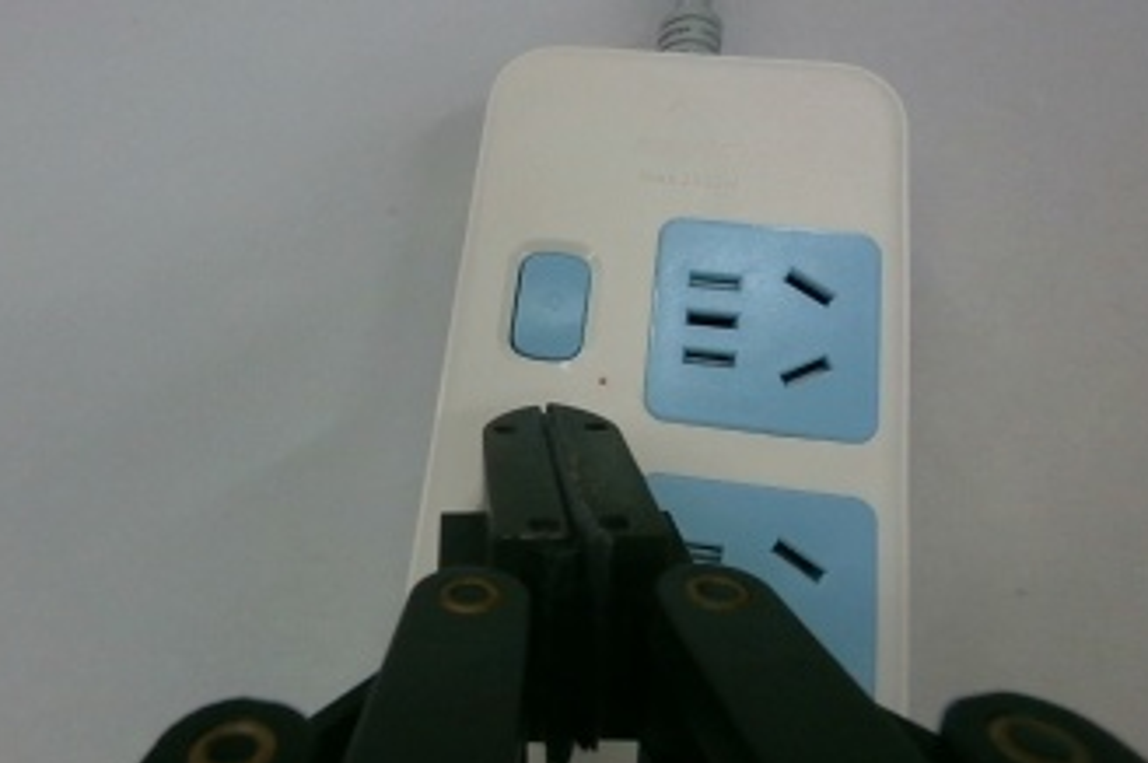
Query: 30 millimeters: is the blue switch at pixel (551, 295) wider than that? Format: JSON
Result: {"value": false}
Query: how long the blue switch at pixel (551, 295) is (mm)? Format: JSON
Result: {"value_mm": 18}
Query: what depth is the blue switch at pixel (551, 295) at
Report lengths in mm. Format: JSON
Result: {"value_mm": 121}
